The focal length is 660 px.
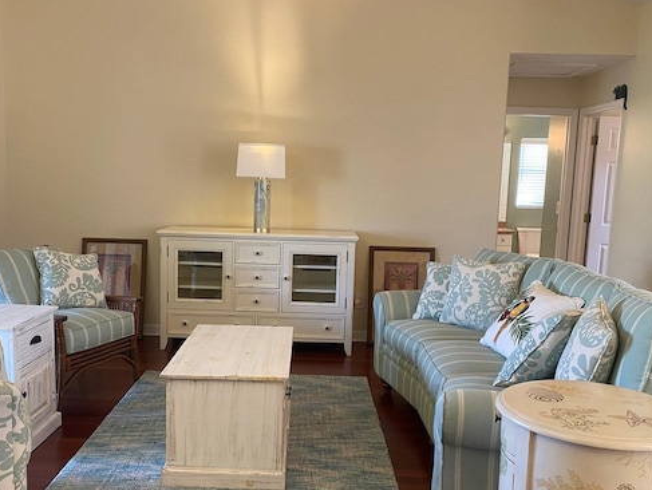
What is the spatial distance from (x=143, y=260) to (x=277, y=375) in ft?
8.94

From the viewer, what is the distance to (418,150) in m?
4.96

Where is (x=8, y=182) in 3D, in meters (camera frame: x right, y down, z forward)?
(-2.42, -0.47, 4.91)

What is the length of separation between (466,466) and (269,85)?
345 cm

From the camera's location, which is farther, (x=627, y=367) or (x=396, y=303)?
(x=396, y=303)

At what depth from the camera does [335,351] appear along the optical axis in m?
4.76

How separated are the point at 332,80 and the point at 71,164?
6.73ft

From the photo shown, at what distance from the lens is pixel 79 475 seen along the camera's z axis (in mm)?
2561

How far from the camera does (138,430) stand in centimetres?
306

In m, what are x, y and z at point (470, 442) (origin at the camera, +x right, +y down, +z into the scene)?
(0.46, 0.63, 2.09)

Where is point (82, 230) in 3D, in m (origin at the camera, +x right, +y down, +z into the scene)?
(-1.87, -0.11, 4.95)

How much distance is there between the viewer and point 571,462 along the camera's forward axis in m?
1.69

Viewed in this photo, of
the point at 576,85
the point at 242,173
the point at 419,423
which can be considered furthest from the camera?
the point at 576,85

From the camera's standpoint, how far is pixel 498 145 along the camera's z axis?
4.95 m

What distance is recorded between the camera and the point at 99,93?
484 centimetres

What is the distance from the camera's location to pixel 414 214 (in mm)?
5013

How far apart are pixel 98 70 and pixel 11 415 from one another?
11.4 ft

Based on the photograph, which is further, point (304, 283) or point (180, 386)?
point (304, 283)

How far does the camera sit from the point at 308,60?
4861 millimetres

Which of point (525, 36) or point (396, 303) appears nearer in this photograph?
point (396, 303)

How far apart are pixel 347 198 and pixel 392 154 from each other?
0.47 metres

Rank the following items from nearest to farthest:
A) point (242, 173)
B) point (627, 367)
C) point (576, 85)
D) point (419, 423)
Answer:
point (627, 367), point (419, 423), point (242, 173), point (576, 85)

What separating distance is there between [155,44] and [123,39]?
238 mm
